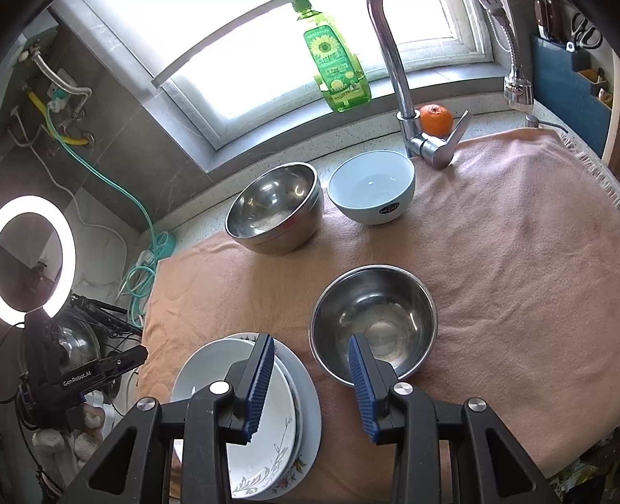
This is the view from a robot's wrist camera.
[INFO] estimated 3D distance, the pale blue bowl at (373, 188) to the peach towel at (493, 245): 16.8 centimetres
[INFO] Euclidean the large steel mixing bowl at (275, 208)–the faucet at (395, 73): 26.7 centimetres
[INFO] the pale blue bowl at (373, 188) depth value: 31.7 centimetres
